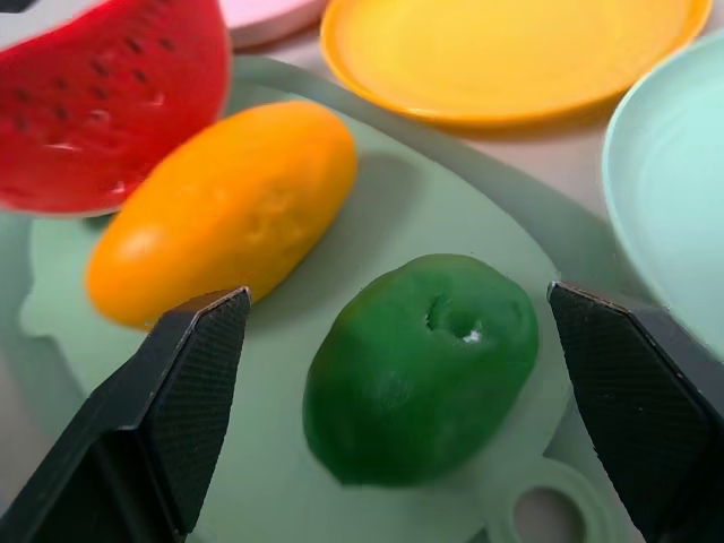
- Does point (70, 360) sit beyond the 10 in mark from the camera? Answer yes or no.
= no
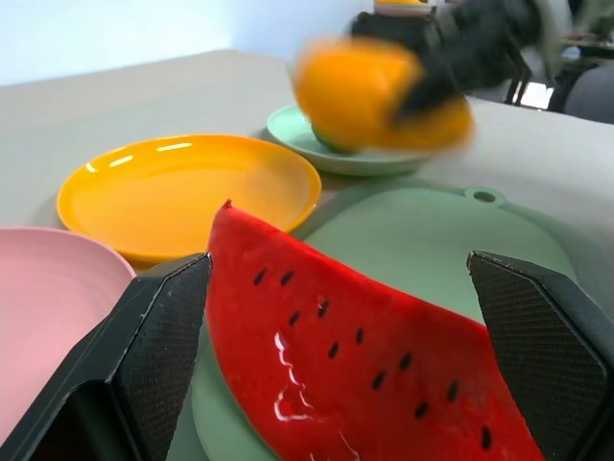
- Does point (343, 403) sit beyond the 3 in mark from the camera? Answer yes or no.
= yes
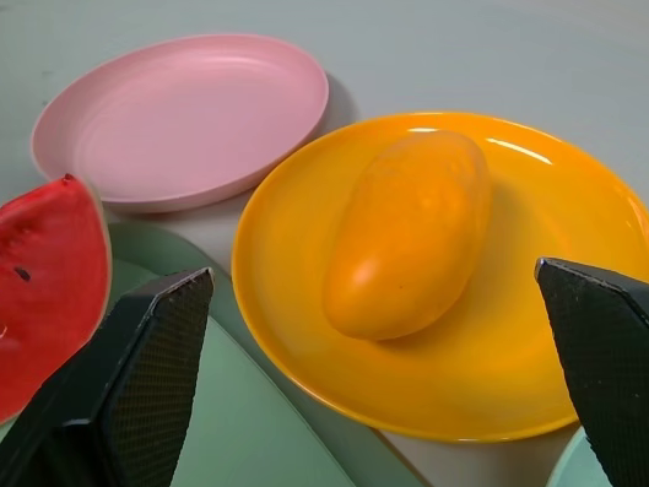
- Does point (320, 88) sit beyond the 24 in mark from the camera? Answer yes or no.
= no
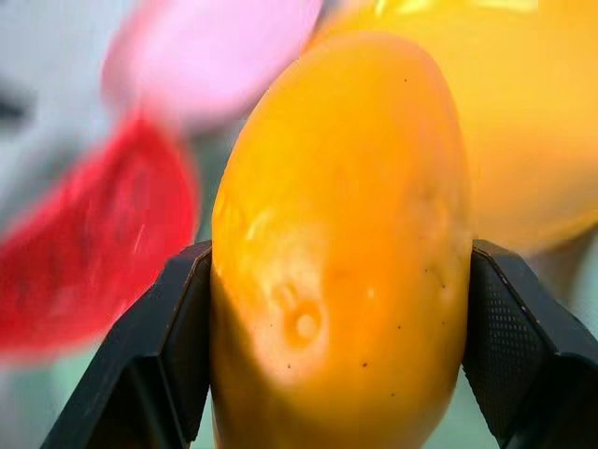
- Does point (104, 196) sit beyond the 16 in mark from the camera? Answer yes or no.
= no
